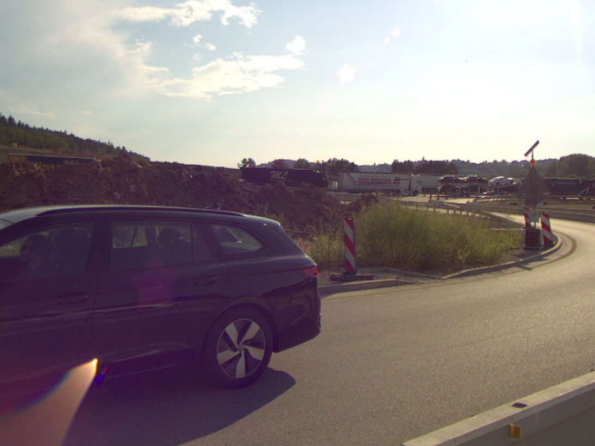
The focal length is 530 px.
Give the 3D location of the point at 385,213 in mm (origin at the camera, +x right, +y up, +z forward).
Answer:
(2150, 243, 13554)

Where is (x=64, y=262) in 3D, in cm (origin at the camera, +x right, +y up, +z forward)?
(-166, -27, 367)

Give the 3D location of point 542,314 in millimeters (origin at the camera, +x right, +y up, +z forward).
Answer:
(3358, -1206, 7863)

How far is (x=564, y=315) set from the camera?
773cm

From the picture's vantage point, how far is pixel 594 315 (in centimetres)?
780

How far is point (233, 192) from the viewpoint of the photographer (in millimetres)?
18611

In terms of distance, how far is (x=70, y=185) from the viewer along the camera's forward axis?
1700 centimetres

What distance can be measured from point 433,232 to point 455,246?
0.72 meters

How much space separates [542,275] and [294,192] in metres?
10.3

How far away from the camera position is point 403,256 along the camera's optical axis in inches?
562

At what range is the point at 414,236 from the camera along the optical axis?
1346cm

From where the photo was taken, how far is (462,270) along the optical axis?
12.5 m

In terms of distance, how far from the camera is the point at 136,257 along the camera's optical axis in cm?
440

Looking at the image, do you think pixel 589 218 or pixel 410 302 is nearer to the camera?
pixel 410 302

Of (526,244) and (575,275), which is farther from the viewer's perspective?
(526,244)

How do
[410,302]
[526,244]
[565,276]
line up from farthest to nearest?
[526,244] > [565,276] > [410,302]

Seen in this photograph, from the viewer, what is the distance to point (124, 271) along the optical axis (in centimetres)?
393

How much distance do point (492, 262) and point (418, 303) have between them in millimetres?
6048

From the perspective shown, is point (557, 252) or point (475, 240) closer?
point (475, 240)

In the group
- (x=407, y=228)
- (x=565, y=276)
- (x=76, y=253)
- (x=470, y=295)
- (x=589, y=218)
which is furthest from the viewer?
(x=589, y=218)

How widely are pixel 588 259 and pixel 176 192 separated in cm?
1258

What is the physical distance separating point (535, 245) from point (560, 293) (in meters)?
9.96

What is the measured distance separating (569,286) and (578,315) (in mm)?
2855
